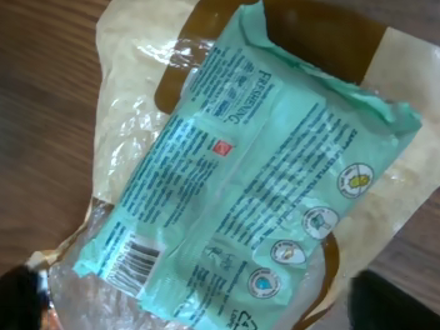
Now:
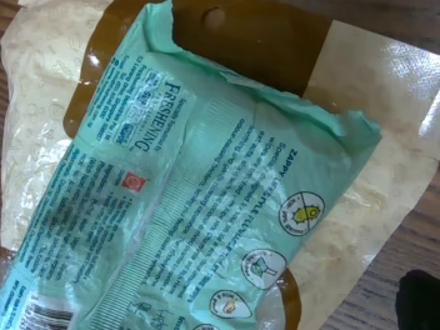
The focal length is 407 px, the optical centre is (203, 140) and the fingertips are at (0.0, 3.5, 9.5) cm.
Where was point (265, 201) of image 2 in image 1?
[328, 168]
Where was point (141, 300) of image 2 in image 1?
[214, 245]
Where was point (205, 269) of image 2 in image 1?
[271, 222]
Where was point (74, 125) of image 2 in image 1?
[166, 100]
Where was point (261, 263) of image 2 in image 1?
[319, 218]
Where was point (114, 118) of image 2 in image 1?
[215, 95]
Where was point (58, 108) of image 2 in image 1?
[150, 84]
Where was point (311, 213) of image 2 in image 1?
[363, 180]
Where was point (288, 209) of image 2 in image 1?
[345, 176]
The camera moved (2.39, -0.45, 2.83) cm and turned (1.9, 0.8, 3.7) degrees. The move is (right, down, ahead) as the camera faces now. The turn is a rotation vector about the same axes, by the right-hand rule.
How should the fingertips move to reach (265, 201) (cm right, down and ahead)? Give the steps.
Same point in image 1: (328, 168)
Lens distortion: small
Without the rotation = (328, 168) rotated by (-1.9, -0.8, -3.7) degrees = (324, 174)
Parallax in x = 324 − 265 = 59 px
Pixels from centre = 324 − 203 = 121 px
Depth = (focal length × move right − pixels from centre × move ahead) ÷ parallax = (407 × 2.39 − 121 × 2.83) ÷ 59 = (972.73 − 342.43) ÷ 59 = 630.3 ÷ 59 = 10.7 cm
Right of the camera = (x − centre x) × depth ÷ focal length = (265 − 203) × 10.7 ÷ 407 = 1.6 cm
Down from the camera = (y − centre y) × depth ÷ focal length = (201 − 140) × 10.7 ÷ 407 = 1.6 cm
Offset = (right, down, depth) − fingertips = (1.6, 1.6, 10.7) − (0.0, 3.5, 9.5) = (1.6, -1.9, 1.2) cm
Between the fingers? no
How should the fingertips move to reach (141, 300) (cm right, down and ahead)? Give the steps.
Same point in image 1: (214, 245)
Lens distortion: small
Without the rotation = (214, 245) rotated by (-1.9, -0.8, -3.7) degrees = (216, 259)
Parallax in x = 216 − 141 = 75 px
Pixels from centre = 216 − 203 = 13 px
Depth = (focal length × move right − pixels from centre × move ahead) ÷ parallax = (407 × 2.39 − 13 × 2.83) ÷ 75 = (972.73 − 36.79) ÷ 75 = 935.94 ÷ 75 = 12.5 cm
Right of the camera = (x − centre x) × depth ÷ focal length = (141 − 203) × 12.5 ÷ 407 = -1.9 cm
Down from the camera = (y − centre y) × depth ÷ focal length = (300 − 140) × 12.5 ÷ 407 = 4.9 cm
Offset = (right, down, depth) − fingertips = (-1.9, 4.9, 12.5) − (0.0, 3.5, 9.5) = (-1.9, 1.4, 3.0) cm
Between the fingers? no
